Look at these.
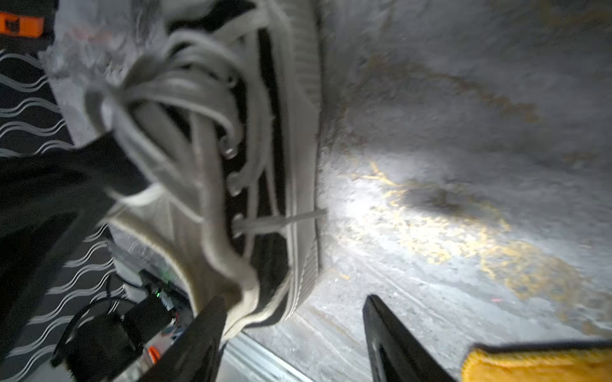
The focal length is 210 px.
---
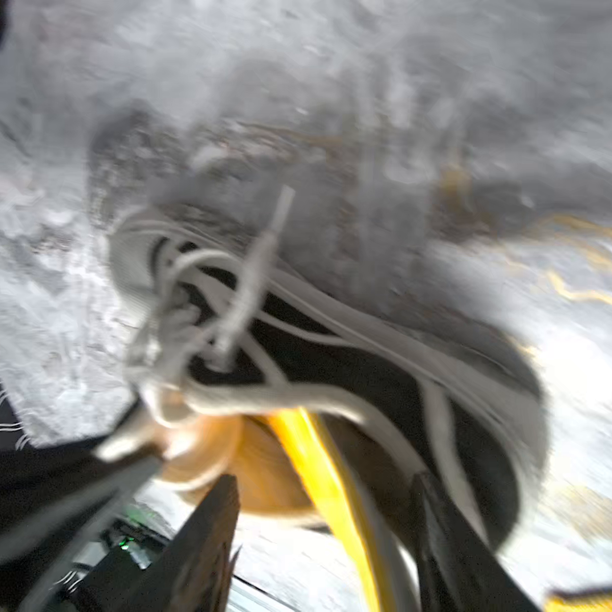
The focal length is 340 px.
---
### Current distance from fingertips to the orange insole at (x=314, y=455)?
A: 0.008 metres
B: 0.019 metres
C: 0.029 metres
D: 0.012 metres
C

